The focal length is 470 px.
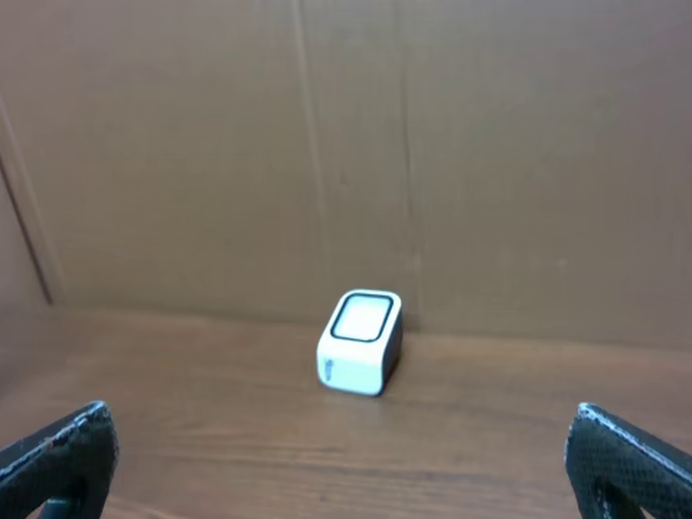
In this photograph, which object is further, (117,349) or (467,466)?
(117,349)

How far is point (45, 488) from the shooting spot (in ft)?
0.239

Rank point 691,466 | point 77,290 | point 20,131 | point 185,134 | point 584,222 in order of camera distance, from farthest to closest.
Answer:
point 77,290, point 20,131, point 185,134, point 584,222, point 691,466

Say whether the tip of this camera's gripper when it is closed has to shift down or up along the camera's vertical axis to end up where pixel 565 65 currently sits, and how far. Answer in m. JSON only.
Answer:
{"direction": "up", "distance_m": 0.256}

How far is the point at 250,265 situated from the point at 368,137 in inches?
12.16

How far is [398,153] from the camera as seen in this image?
640mm

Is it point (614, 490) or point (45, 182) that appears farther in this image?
point (45, 182)

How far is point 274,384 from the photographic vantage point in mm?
640

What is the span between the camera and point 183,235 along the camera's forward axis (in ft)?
2.735

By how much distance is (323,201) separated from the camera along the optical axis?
0.708m

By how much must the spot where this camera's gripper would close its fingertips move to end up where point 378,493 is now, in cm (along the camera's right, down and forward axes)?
(3.3, 19.1, 35.4)

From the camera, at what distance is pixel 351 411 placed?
1.857ft

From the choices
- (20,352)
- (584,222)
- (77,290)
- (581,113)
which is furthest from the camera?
(77,290)

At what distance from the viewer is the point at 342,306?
64.9 centimetres

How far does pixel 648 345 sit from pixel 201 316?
712mm

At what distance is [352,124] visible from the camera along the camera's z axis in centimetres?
64.8

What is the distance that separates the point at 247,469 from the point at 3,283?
846 mm

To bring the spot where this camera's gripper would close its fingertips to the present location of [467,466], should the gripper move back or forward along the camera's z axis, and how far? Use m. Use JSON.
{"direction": "forward", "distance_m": 0.373}

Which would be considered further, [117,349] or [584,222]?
[117,349]

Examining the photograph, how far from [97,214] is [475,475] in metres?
0.810

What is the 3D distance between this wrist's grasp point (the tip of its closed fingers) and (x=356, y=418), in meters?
0.484

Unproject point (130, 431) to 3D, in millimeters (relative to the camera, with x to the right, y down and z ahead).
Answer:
(-271, 217, 581)

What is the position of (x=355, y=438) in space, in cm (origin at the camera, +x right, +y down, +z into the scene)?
(1.0, 20.1, 52.3)

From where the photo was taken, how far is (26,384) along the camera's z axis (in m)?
0.717

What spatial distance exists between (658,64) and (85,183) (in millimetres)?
918

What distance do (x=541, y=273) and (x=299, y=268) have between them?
0.366m

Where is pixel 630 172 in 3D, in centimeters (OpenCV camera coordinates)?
(33.3, -10.2, 54.8)
